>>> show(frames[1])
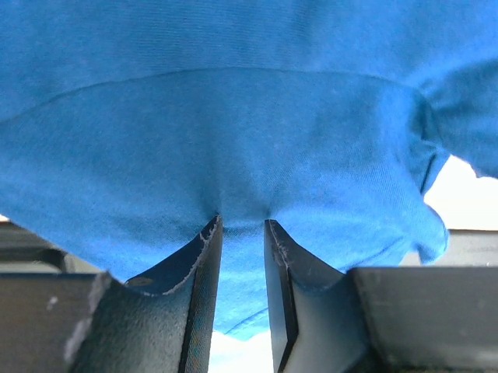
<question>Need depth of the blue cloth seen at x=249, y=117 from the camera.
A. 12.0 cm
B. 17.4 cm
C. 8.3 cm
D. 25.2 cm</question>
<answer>A. 12.0 cm</answer>
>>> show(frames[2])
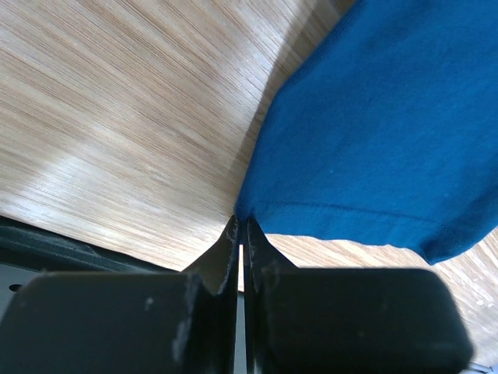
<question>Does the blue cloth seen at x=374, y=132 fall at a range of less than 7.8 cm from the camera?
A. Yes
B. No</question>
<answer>B. No</answer>
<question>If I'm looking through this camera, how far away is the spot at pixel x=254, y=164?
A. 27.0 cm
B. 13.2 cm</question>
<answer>B. 13.2 cm</answer>
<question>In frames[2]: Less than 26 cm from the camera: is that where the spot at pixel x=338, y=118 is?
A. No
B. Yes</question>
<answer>B. Yes</answer>
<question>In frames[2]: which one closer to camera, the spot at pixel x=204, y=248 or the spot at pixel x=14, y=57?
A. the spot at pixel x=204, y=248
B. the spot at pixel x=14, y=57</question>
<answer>B. the spot at pixel x=14, y=57</answer>
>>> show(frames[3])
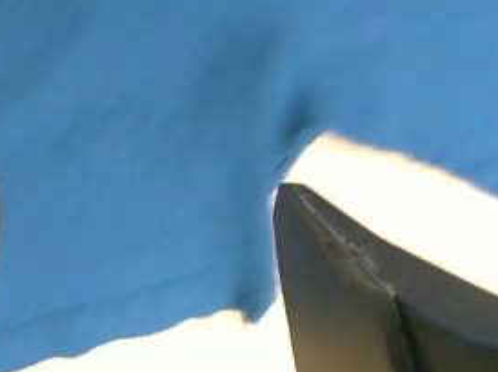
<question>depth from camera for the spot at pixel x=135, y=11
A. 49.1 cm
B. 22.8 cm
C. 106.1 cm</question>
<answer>B. 22.8 cm</answer>
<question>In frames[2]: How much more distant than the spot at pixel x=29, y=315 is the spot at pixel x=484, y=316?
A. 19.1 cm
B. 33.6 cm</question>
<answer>B. 33.6 cm</answer>
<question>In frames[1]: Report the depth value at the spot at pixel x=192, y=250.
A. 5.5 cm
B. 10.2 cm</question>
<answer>B. 10.2 cm</answer>
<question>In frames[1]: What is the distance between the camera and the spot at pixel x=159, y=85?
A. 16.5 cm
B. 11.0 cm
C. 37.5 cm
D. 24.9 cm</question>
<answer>B. 11.0 cm</answer>
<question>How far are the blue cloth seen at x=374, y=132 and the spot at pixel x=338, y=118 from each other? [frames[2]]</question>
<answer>2.2 cm.</answer>
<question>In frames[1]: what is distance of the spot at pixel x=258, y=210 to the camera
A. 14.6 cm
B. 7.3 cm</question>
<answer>A. 14.6 cm</answer>
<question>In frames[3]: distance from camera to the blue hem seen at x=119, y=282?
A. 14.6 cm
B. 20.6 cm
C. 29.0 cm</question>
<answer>C. 29.0 cm</answer>
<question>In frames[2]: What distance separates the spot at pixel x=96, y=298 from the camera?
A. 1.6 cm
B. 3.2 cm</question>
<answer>B. 3.2 cm</answer>
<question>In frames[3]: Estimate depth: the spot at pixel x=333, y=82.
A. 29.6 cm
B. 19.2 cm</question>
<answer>A. 29.6 cm</answer>
